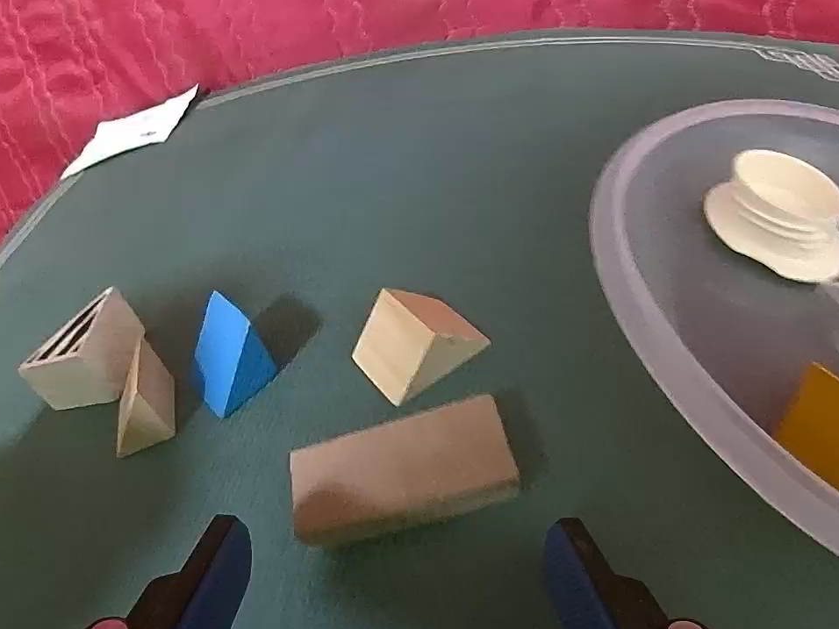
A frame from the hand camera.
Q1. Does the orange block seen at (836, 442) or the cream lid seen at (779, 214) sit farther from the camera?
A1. The cream lid

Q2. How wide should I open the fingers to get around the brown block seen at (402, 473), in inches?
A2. Roughly 1.1 inches

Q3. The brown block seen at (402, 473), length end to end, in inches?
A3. Roughly 2.3 inches

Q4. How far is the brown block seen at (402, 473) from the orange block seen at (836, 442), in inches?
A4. Roughly 4.4 inches

